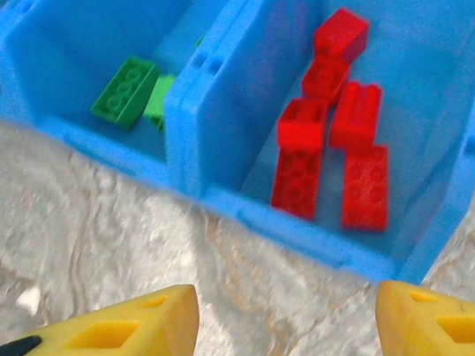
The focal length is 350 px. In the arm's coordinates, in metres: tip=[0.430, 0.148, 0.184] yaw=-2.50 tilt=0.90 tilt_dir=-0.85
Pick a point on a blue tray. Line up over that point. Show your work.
Blue tray: pixel (265, 213)
Spot straight below the gripper: (310, 323)
Offset right in the image ≈ -0.024 m
Offset up in the image ≈ 0.062 m
Image right, in the arm's axes = (cos(yaw), sin(yaw)) = (cos(-2.50), sin(-2.50)) = (-0.801, -0.598)
Image up, in the arm's axes = (-sin(yaw), cos(yaw)) = (0.598, -0.801)
Move = offset right × image right + offset up × image up = -0.024 × (-0.801, -0.598) + 0.062 × (0.598, -0.801) = (0.056, -0.035) m
Target = tip + move = (0.430, 0.148) + (0.056, -0.035) = (0.486, 0.113) m
Length of the move = √(0.056² + (-0.035)²) = 0.066 m
Lined up before moving (within 0.02 m)? 0.066 ≥ 0.02, so no
